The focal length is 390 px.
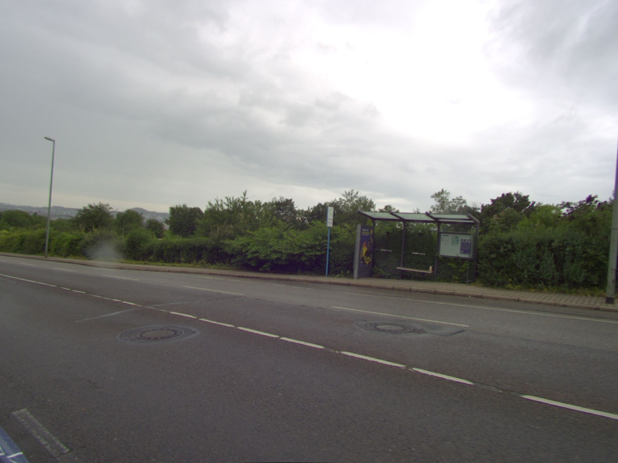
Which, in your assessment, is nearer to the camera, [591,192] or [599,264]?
[599,264]

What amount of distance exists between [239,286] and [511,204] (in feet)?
224

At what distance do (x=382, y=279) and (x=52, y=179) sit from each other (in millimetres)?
30832

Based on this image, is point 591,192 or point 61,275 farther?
point 591,192

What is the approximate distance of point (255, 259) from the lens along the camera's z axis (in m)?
19.5

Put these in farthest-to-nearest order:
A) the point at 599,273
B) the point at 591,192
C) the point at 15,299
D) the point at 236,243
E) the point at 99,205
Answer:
the point at 99,205, the point at 236,243, the point at 591,192, the point at 599,273, the point at 15,299

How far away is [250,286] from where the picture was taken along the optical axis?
38.4 ft

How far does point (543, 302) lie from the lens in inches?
453

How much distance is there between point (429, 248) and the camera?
16.8 metres

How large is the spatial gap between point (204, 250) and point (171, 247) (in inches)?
117

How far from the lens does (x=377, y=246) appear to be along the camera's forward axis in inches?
713

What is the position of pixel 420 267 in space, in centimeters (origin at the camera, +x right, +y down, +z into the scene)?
(461, 147, 1635)

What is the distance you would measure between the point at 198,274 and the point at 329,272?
6037mm

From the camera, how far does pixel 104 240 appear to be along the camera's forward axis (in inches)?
1153

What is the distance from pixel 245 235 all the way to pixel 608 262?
594 inches

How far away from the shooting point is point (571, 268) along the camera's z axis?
13.6 metres

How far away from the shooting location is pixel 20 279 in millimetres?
11023

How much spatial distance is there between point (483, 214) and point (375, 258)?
2413 inches

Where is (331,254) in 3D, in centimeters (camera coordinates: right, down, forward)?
(106, 107, 1835)

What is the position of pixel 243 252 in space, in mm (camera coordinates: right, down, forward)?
(-3527, 1093, 20440)

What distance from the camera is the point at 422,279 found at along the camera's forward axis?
641 inches

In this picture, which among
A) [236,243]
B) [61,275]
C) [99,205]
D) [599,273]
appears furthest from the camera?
[99,205]
